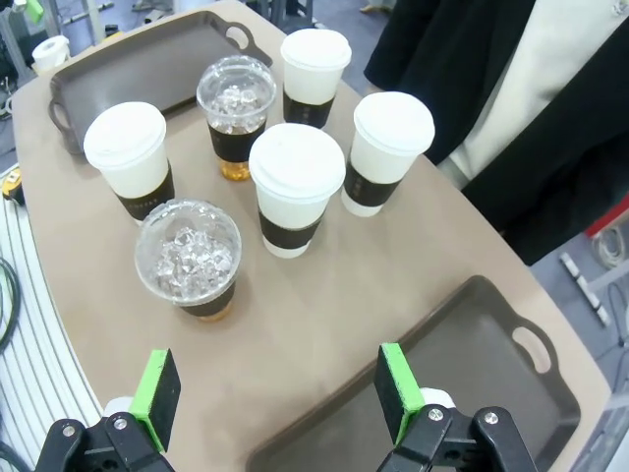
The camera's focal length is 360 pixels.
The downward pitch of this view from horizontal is 61 deg.
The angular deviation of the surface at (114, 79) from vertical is 89 deg.
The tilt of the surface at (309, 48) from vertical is 84 deg.
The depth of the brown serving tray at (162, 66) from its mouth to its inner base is 0.024 m.
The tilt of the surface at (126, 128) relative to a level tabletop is 6 deg.
